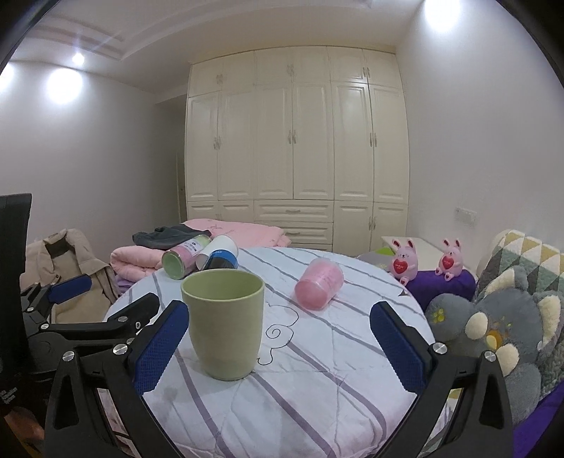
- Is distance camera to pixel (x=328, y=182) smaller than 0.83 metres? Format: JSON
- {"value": false}
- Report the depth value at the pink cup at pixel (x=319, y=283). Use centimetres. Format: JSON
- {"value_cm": 30.7}
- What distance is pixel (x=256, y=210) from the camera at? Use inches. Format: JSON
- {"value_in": 86.2}
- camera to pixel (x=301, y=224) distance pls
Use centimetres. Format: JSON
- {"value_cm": 214.6}
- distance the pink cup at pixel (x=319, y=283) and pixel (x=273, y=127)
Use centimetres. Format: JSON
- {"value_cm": 202.6}
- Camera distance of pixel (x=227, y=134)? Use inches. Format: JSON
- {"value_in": 80.0}
